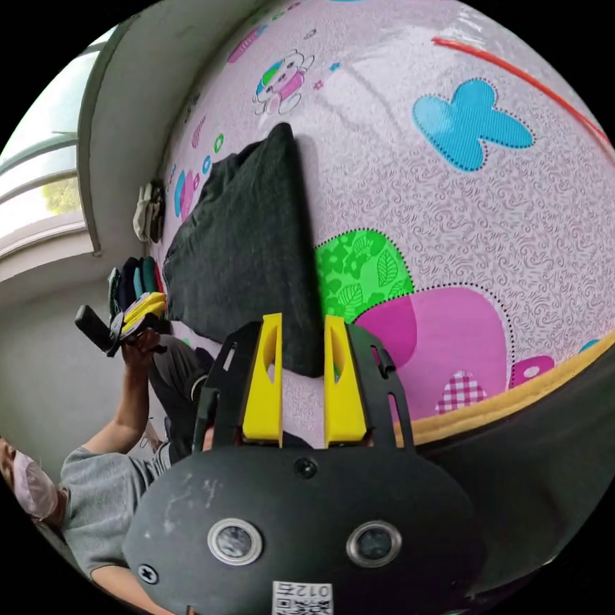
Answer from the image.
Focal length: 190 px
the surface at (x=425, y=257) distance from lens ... 12 centimeters
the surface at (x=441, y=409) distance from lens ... 13 centimeters
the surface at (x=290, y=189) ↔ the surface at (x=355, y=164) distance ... 7 centimeters
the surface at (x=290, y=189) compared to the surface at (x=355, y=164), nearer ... The surface at (x=355, y=164)
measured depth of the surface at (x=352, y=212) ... 15 centimeters
